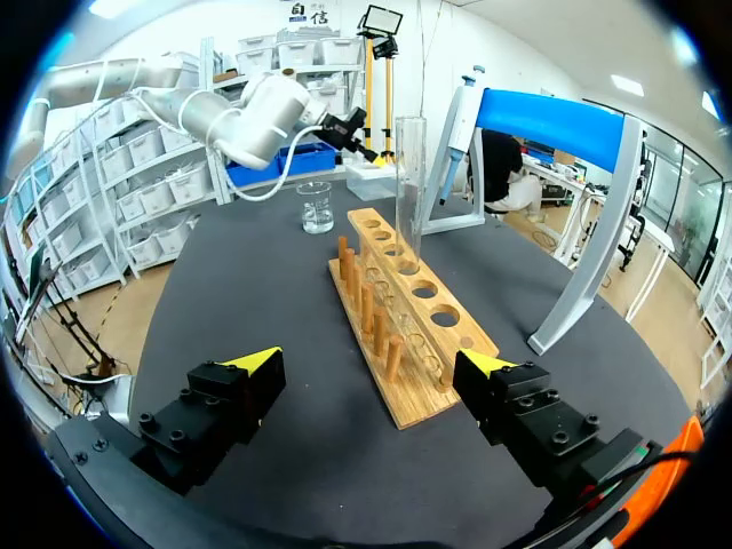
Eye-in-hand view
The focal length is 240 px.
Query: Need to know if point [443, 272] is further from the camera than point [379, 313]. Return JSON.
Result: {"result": true}
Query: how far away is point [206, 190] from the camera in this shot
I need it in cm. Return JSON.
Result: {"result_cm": 146.8}
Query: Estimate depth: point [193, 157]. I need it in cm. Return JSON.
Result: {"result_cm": 151.0}
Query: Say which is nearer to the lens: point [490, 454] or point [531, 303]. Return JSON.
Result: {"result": "point [490, 454]"}
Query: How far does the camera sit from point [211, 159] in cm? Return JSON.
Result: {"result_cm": 134.6}
